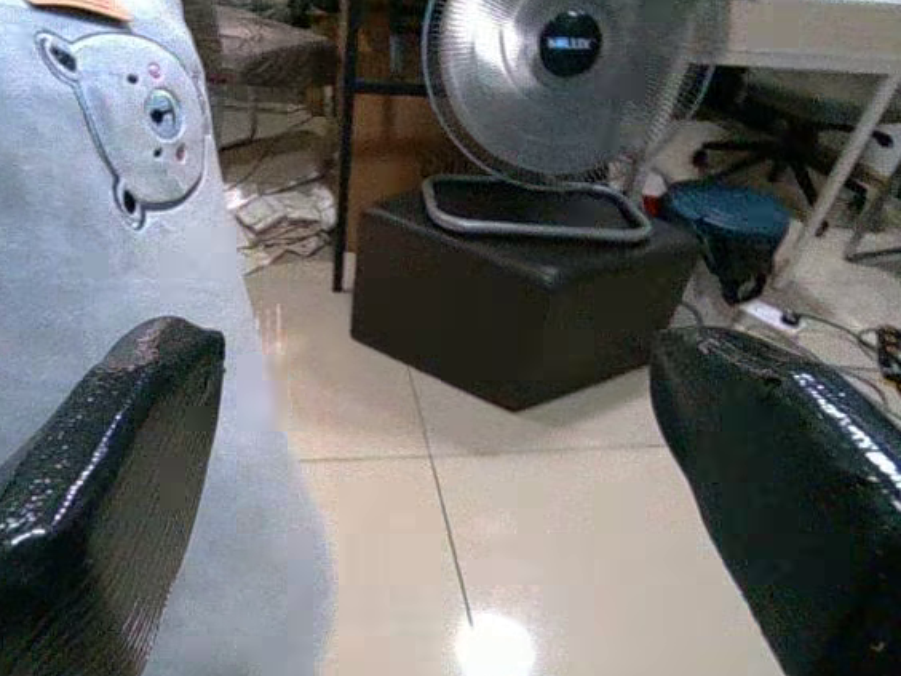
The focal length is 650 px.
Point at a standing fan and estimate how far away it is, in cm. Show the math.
Pixel: (566, 58)
Endpoints: (425, 81), (706, 81)
Size in pixels = 706 - 425 = 281 px
Actual size ~ 41.4 cm
Distance = focal length * actual size / size in pixels = 650 * 41.4 / 281 = 95.8 cm
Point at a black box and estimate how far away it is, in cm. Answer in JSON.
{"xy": [526, 302], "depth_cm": 97.3}
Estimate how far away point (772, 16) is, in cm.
111.1
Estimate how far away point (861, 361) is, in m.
1.26
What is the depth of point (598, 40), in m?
0.91
